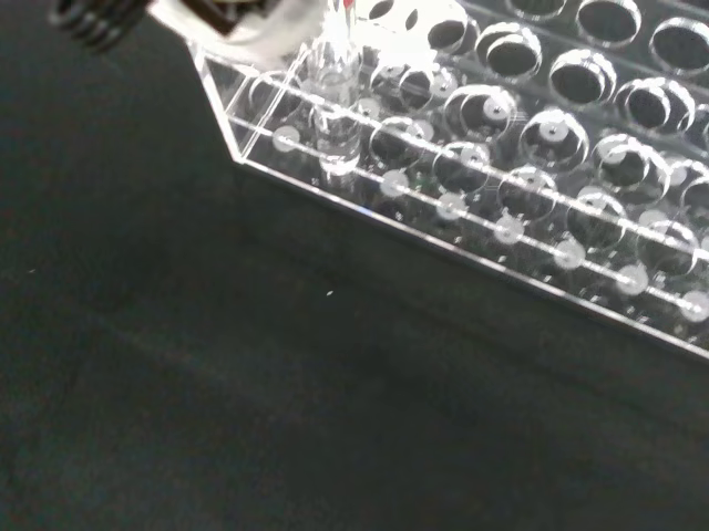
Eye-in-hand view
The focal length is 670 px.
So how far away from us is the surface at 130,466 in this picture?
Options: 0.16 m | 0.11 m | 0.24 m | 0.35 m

0.24 m

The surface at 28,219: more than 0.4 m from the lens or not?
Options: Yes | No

No

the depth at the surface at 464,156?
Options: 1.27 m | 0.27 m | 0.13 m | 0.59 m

0.27 m

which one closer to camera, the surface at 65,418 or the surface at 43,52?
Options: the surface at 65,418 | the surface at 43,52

the surface at 65,418

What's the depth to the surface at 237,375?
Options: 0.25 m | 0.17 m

0.25 m

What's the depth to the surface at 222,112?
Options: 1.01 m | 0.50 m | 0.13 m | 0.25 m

0.25 m

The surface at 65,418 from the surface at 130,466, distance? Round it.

0.03 m.

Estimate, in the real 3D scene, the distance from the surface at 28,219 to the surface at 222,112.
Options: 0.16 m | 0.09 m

0.09 m

